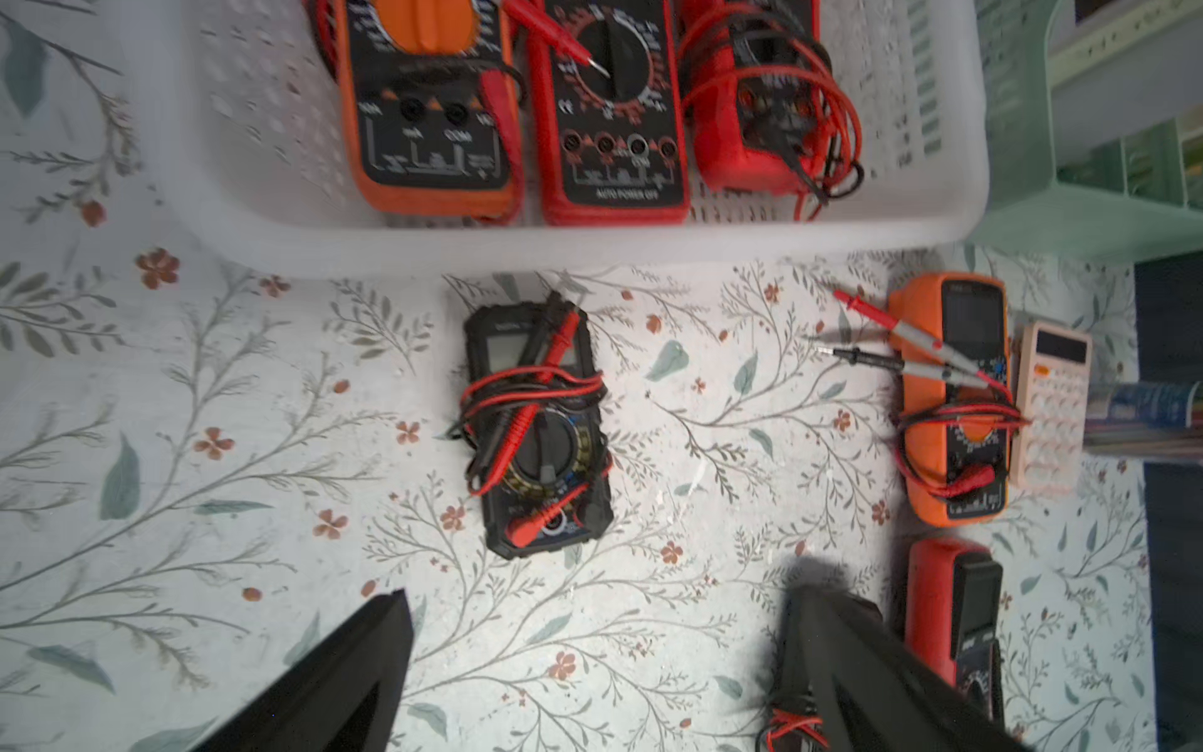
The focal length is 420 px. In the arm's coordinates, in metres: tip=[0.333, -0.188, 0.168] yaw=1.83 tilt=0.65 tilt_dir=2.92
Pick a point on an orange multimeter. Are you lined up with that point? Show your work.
Orange multimeter: at (432, 136)
Going straight down, the gripper lands at: (524, 514)
Error right in the image ≈ -0.045 m
Error up in the image ≈ 0.161 m
Image right, in the arm's axes = (cos(yaw), sin(yaw)) = (cos(1.83), sin(1.83)) = (-0.256, 0.967)
Image up, in the arm's axes = (-sin(yaw), cos(yaw)) = (-0.967, -0.256)
Move = error right × image right + error up × image up = -0.045 × (-0.256, 0.967) + 0.161 × (-0.967, -0.256) = (-0.144, -0.085) m
Goal = tip + move = (0.333, -0.188) + (-0.144, -0.085) = (0.189, -0.273) m
Length of the move = √((-0.144)² + (-0.085)²) = 0.167 m
Lined up (within 0.02 m)? 0.167 ≥ 0.02, so no
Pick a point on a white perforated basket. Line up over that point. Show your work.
White perforated basket: at (232, 87)
Going straight down, the gripper lands at: (524, 514)
Error right in the image ≈ -0.140 m
Error up in the image ≈ 0.193 m
Image right, in the arm's axes = (cos(yaw), sin(yaw)) = (cos(1.83), sin(1.83)) = (-0.256, 0.967)
Image up, in the arm's axes = (-sin(yaw), cos(yaw)) = (-0.967, -0.256)
Move = error right × image right + error up × image up = -0.140 × (-0.256, 0.967) + 0.193 × (-0.967, -0.256) = (-0.151, -0.185) m
Goal = tip + move = (0.333, -0.188) + (-0.151, -0.185) = (0.182, -0.373) m
Length of the move = √((-0.151)² + (-0.185)²) = 0.239 m
Lined up already (within 0.02 m)? 0.239 ≥ 0.02, so no
